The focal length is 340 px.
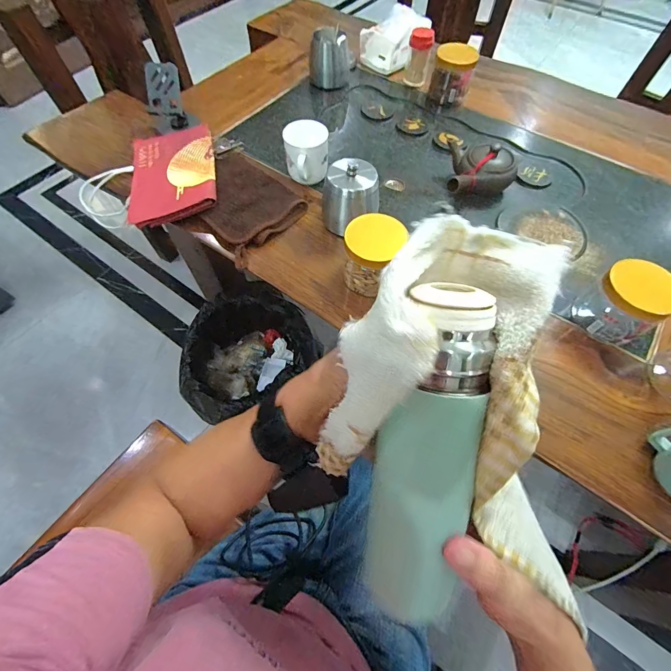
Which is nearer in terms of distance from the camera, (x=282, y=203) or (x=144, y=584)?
(x=144, y=584)

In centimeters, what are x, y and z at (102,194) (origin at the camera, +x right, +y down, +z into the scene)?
(-40.9, -24.7, 60.5)

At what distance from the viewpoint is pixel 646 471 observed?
0.384 m

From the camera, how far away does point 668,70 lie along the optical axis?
101.8cm

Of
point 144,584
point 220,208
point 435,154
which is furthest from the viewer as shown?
point 435,154

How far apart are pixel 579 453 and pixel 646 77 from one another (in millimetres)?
1334

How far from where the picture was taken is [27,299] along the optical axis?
49.70 inches

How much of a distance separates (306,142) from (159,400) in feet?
3.305

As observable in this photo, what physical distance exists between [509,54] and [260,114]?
2.161m

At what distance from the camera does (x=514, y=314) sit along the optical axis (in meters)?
0.189

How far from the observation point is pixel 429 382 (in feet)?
0.654

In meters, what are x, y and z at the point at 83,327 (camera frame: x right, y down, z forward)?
(-0.857, -0.027, 1.170)

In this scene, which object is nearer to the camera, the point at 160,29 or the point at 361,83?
the point at 361,83

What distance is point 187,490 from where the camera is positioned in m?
0.288

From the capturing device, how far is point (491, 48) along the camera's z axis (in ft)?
4.455

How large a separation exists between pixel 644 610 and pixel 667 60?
4.760ft

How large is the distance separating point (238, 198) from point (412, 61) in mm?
511

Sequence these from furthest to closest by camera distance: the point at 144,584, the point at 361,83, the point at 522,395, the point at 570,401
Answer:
the point at 361,83
the point at 570,401
the point at 144,584
the point at 522,395

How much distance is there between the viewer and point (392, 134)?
2.264ft

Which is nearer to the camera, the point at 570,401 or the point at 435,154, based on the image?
the point at 570,401

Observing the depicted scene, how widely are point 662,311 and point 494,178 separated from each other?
31.5 cm

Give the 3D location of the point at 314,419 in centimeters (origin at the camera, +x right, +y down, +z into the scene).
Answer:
(-1.7, 6.8, 27.9)

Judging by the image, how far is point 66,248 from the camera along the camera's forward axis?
138.6 cm
